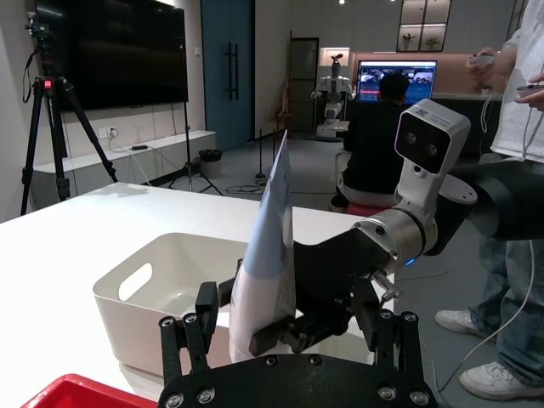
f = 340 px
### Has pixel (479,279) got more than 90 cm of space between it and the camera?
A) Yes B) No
A) Yes

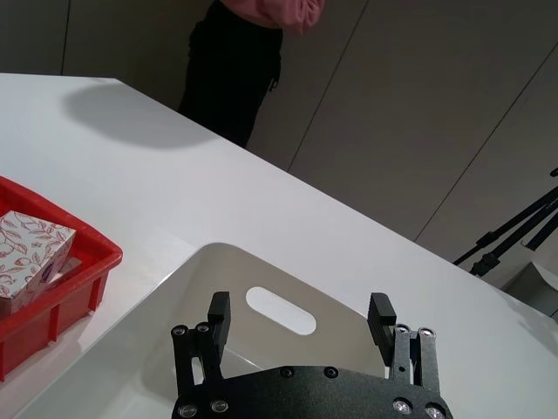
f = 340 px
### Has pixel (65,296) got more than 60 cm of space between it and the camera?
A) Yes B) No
B) No

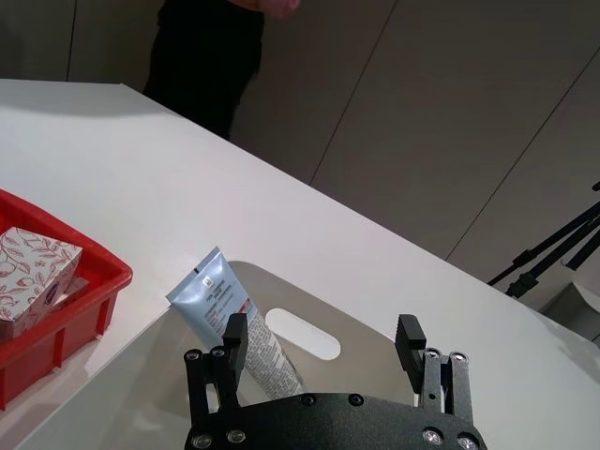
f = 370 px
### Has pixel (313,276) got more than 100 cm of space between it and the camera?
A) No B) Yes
A) No

